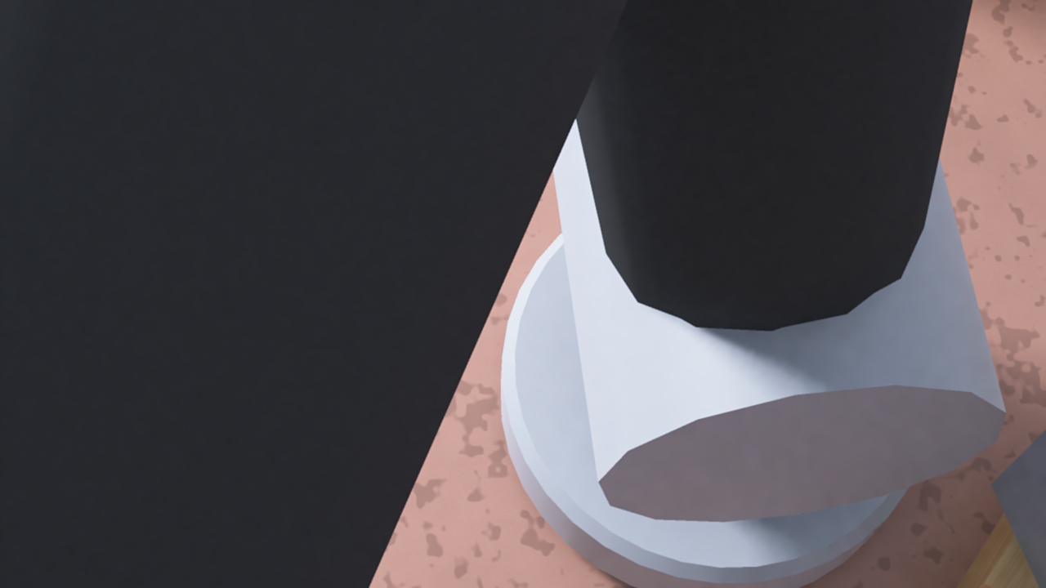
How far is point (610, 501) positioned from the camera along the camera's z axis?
17.19 inches

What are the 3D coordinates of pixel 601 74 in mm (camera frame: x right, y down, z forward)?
(15, -42, 299)

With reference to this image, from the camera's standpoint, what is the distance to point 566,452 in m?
0.504

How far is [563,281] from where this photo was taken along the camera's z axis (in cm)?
52.9

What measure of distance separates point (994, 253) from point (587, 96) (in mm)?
304

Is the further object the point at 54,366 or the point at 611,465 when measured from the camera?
the point at 611,465

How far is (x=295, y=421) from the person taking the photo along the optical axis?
163 millimetres

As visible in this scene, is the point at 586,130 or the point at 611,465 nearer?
the point at 586,130

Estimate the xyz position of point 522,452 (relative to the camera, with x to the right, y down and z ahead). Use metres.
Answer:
(0.000, 0.051, 0.507)

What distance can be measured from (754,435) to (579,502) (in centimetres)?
11.1

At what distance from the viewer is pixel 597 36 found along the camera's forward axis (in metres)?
0.162

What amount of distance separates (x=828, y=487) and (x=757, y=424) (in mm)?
70

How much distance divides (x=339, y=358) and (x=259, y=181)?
0.078 feet

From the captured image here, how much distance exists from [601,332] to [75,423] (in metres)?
0.269

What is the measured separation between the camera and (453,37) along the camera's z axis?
145mm

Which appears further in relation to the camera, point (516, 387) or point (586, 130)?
point (516, 387)

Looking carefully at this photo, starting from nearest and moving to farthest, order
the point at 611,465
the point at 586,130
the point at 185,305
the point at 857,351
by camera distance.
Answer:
the point at 185,305 < the point at 586,130 < the point at 857,351 < the point at 611,465

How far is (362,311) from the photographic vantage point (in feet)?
0.520

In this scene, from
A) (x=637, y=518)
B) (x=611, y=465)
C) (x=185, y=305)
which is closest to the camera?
(x=185, y=305)

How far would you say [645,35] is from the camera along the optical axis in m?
0.272

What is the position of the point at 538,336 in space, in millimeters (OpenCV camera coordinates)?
(5, 14, 520)

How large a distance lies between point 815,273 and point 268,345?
220 millimetres

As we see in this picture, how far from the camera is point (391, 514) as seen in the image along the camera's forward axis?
18.9 centimetres
